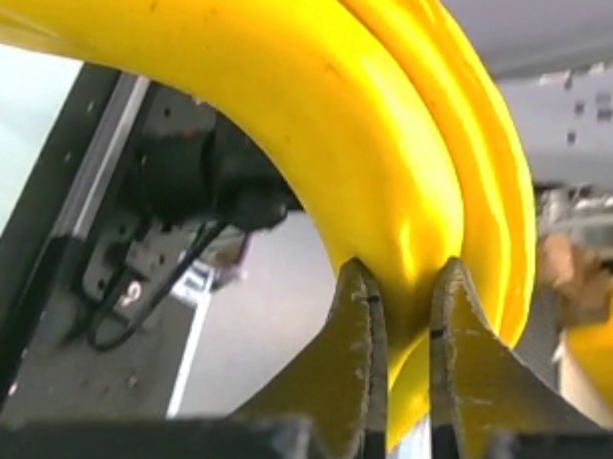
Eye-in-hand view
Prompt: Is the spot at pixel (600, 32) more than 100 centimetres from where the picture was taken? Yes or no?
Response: No

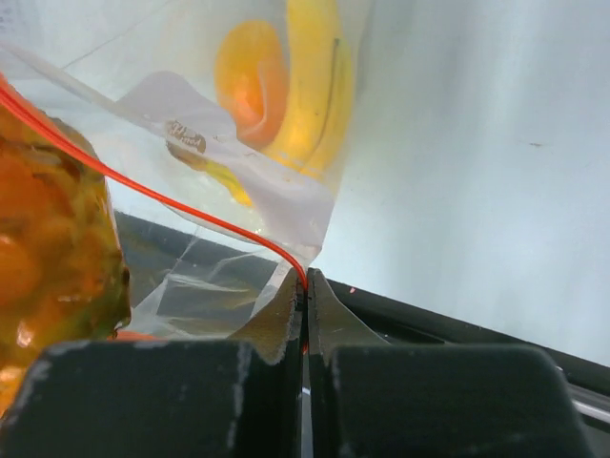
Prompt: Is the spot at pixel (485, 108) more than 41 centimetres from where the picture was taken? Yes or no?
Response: No

